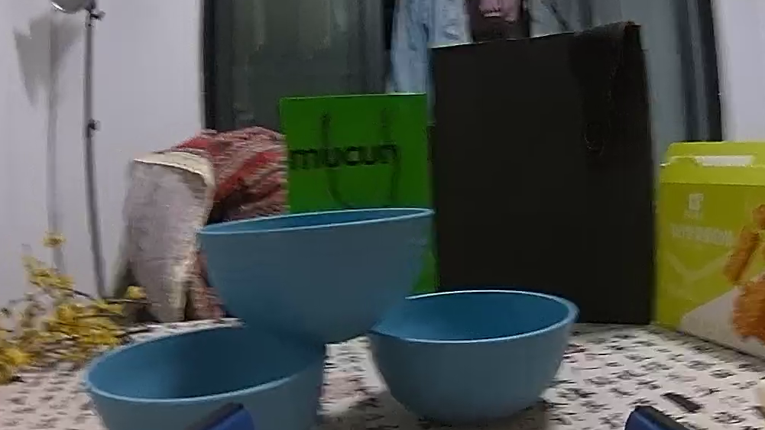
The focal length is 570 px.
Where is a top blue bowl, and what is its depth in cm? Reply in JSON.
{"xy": [314, 277], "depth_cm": 29.9}
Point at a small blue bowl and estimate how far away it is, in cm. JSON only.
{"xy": [462, 357], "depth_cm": 33.7}
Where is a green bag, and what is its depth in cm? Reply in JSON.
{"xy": [356, 150], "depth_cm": 65.7}
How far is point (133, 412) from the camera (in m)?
0.248
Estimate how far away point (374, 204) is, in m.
0.668
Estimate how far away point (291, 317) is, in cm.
31.2
